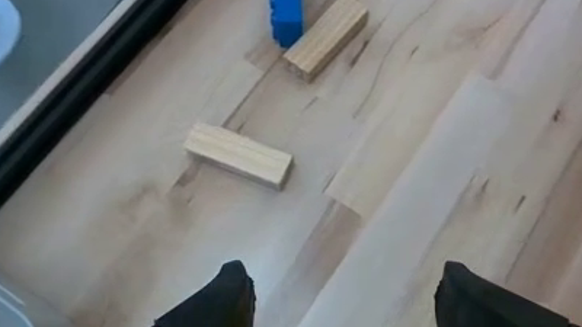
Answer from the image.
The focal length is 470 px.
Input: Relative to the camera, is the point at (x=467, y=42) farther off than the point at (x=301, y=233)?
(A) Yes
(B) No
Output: (A)
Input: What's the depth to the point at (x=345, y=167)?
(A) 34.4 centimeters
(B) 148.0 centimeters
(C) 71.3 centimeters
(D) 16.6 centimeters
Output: (A)
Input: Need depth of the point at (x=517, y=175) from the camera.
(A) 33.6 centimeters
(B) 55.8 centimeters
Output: (A)
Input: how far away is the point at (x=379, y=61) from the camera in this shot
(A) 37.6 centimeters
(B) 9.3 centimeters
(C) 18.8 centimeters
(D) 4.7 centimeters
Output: (A)
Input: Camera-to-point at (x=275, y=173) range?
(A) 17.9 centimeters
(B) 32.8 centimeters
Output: (B)
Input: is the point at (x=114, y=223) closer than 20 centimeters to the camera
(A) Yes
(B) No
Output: (B)
